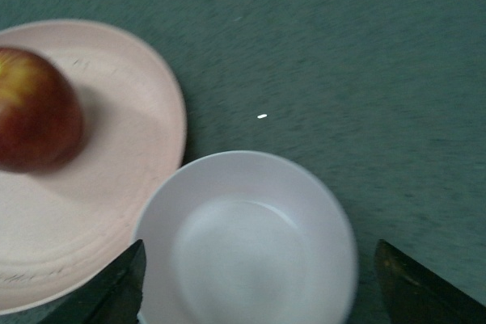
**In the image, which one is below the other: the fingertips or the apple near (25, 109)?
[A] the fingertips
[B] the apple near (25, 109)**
A

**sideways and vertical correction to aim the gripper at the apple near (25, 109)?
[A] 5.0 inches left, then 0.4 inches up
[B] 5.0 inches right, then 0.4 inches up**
A

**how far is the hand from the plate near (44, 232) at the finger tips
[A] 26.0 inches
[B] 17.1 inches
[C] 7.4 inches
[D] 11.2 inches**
C

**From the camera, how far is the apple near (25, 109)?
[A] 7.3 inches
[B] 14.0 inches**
A

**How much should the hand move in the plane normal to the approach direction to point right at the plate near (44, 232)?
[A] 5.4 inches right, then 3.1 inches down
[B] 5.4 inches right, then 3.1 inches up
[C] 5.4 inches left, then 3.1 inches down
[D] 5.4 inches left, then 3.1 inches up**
C

